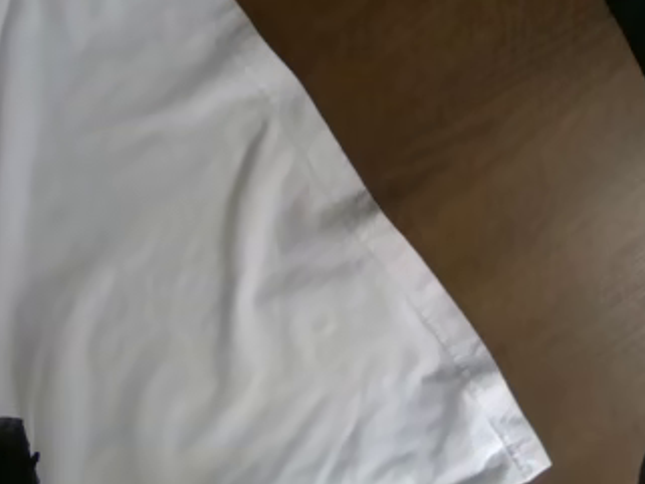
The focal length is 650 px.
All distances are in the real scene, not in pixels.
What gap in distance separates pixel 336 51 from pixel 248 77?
0.048m

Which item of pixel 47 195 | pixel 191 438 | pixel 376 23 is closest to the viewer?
pixel 376 23

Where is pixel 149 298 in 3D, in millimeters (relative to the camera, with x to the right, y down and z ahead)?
(-97, 31, 369)

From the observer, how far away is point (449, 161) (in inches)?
13.67

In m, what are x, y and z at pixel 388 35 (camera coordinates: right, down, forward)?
(0.035, -0.107, 0.333)

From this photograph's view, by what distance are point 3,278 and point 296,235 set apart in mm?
167

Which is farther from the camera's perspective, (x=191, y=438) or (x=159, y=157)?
(x=191, y=438)

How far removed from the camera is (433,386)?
0.376 m

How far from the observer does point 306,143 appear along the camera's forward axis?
13.63 inches

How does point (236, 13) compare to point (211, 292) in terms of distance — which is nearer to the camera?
point (236, 13)

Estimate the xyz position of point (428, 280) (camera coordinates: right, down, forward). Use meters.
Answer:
(0.059, 0.021, 0.362)

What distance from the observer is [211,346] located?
374 millimetres

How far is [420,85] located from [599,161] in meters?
0.105

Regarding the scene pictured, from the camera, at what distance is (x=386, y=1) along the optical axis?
0.329 m

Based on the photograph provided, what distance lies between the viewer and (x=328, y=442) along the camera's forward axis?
386 millimetres

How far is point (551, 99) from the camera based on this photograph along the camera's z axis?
337mm

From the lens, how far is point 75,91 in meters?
0.344

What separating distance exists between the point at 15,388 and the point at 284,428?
0.520 ft

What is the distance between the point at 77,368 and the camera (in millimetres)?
380

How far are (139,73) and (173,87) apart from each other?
1.9cm

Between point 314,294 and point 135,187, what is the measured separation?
0.373 ft

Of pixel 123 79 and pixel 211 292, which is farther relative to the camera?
pixel 211 292

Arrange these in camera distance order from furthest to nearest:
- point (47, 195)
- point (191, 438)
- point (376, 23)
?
point (191, 438)
point (47, 195)
point (376, 23)
